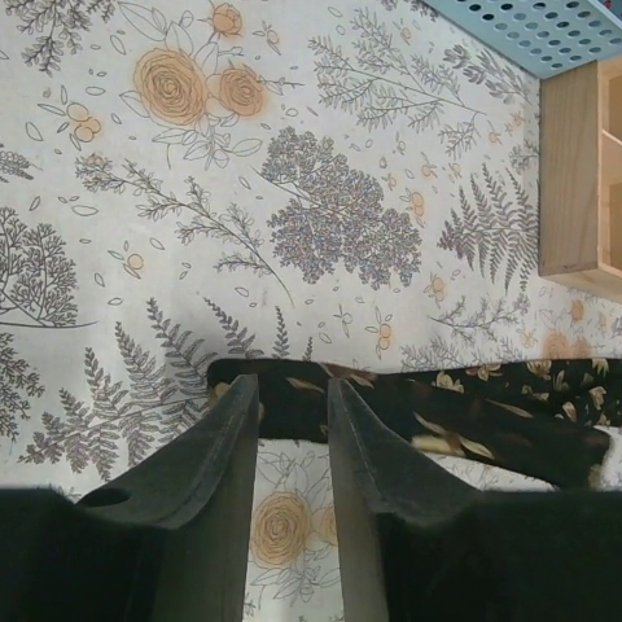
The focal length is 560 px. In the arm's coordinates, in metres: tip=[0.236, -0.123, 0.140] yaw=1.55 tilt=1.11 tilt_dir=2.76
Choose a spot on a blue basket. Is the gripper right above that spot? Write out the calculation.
Blue basket: at (553, 35)
Where the gripper would land: (134, 386)
Error right in the picture ~ 0.290 m
Error up in the picture ~ 0.259 m
Picture right, in the arm's axes = (cos(yaw), sin(yaw)) = (cos(1.55), sin(1.55)) = (0.021, 1.000)
Picture up, in the arm's axes = (-sin(yaw), cos(yaw)) = (-1.000, 0.021)
Move = error right * picture right + error up * picture up = 0.290 * (0.021, 1.000) + 0.259 * (-1.000, 0.021) = (-0.253, 0.295) m
Target = tip + move = (0.236, -0.123) + (-0.253, 0.295) = (-0.017, 0.172) m
Length of the move = sqrt((-0.253)**2 + 0.295**2) = 0.389 m
Lined up (within 0.02 m)? 0.389 >= 0.02, so no
